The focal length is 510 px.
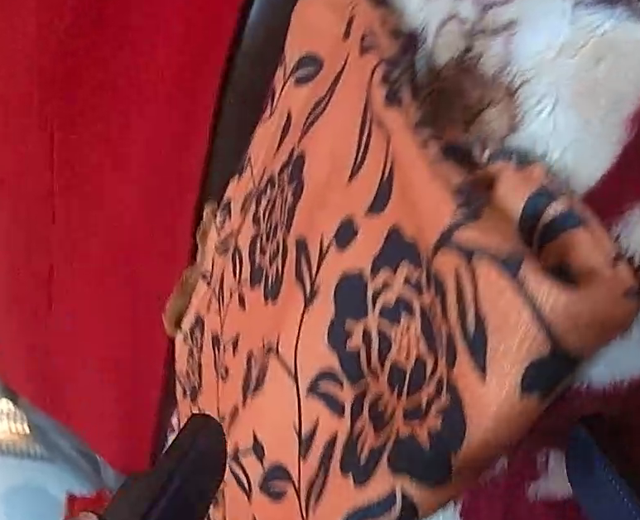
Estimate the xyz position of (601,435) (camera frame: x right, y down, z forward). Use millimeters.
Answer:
(59, 38, 93)

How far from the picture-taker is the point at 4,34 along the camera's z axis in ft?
1.923

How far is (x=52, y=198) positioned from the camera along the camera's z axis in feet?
2.339

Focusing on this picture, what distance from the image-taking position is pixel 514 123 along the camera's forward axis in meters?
0.153

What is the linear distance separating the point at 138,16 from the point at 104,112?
0.141 m

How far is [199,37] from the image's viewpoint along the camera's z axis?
550 millimetres

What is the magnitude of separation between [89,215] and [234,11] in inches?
14.94

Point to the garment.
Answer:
(350, 275)

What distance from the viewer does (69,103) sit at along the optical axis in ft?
2.071

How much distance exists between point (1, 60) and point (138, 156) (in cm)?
28.1

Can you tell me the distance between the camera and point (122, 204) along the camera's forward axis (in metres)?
0.697

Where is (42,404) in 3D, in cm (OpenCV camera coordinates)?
(-61.0, 30.5, 96.4)

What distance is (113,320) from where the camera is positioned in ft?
2.666

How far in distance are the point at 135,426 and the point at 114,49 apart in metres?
0.697

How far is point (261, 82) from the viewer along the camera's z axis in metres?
0.560
